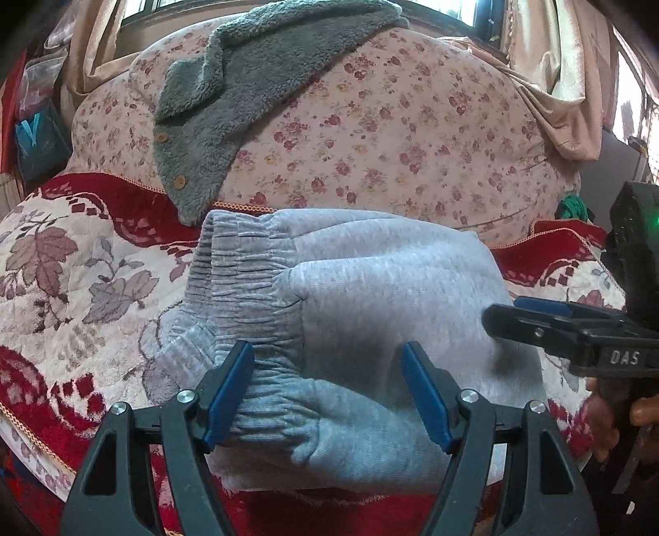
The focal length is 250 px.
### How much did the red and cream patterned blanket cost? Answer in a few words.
Can't tell from the photo.

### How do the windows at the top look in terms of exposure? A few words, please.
Very bright, overexposed.

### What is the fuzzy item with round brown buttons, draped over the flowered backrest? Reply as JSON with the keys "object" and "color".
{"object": "fleece garment", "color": "grey-green"}

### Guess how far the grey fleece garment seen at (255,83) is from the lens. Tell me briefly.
0.370m.

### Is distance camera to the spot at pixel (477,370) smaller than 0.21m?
yes

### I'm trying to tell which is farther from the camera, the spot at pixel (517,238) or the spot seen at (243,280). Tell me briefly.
The more distant is the spot at pixel (517,238).

